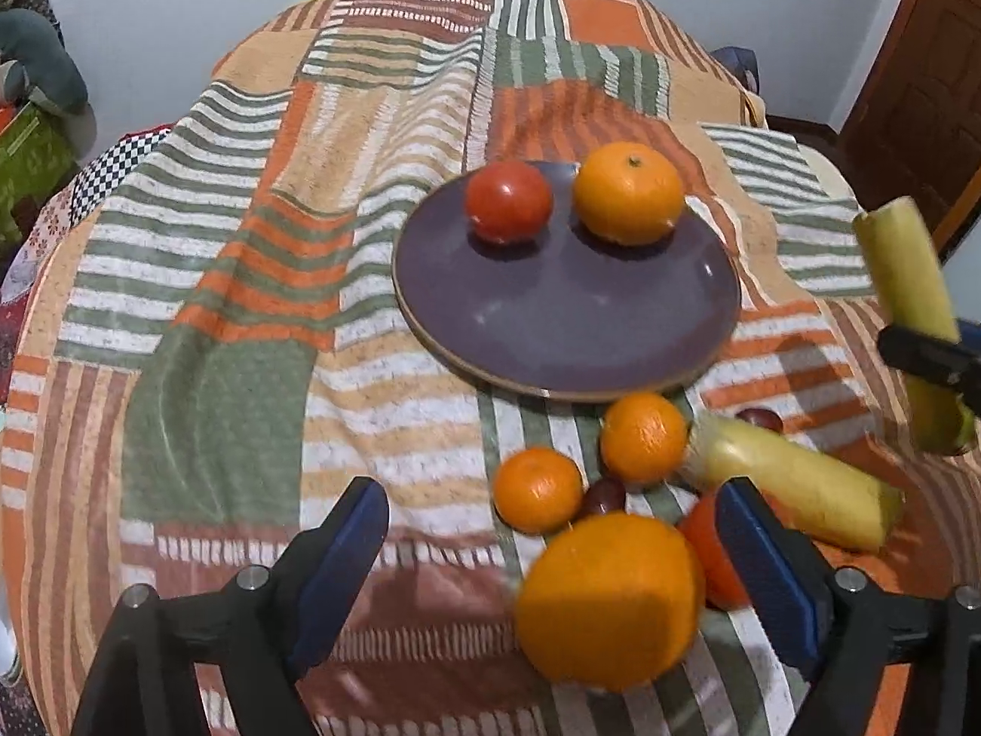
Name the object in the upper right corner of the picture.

It is a brown wooden door.

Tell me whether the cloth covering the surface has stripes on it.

Yes, the cloth has stripes in many of its patches.

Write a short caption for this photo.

Gripper jaws reach toward assorted fruit beside a round plate on a patchwork-patterned cloth.

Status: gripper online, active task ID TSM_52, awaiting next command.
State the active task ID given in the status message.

The active task ID is TSM_52.

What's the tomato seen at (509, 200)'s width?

4.7 cm

